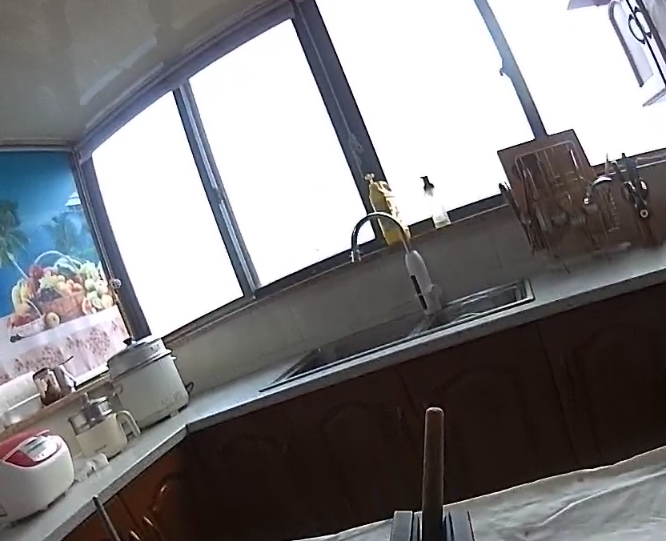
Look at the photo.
the brown wooden stick seen at (435, 458) to the point at (499, 334) straight line	1.04 m
the point at (651, 32) to the point at (143, 125) straight line	2.14 m
the point at (318, 58) to the point at (455, 421) straight line	1.55 m
the point at (171, 139) to the point at (312, 362) straight line	1.32 m
